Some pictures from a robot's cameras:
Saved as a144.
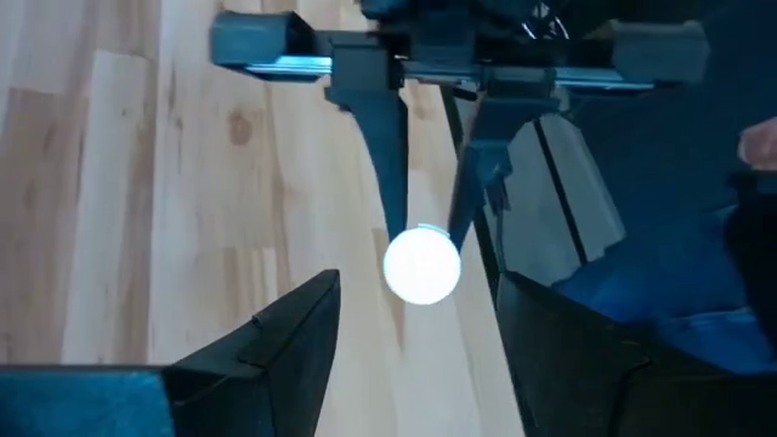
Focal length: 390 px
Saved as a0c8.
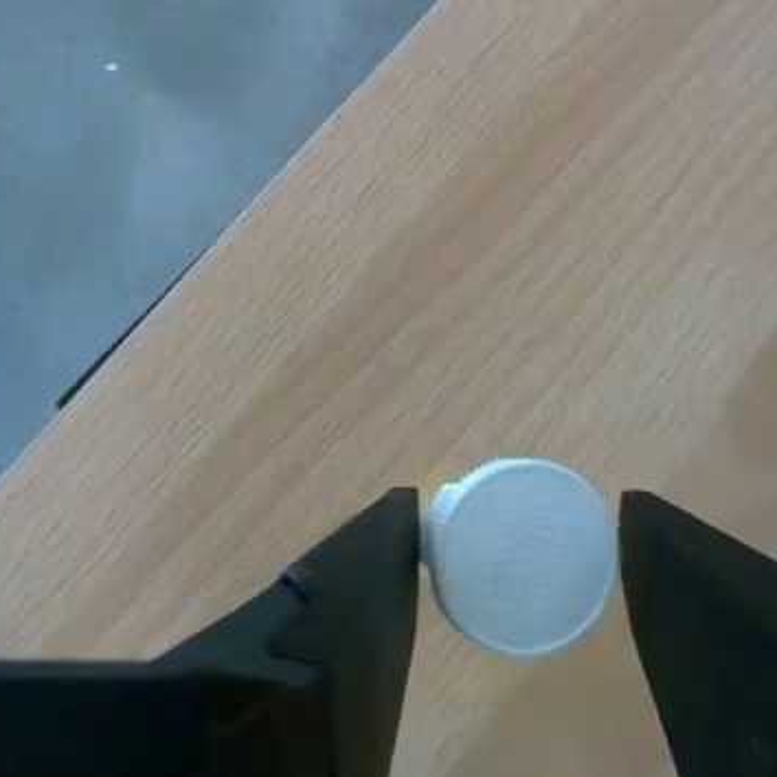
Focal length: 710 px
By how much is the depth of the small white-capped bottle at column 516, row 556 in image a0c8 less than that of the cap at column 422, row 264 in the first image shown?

3.9 centimeters

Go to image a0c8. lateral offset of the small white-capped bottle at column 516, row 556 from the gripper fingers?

Left by 0.4 centimeters

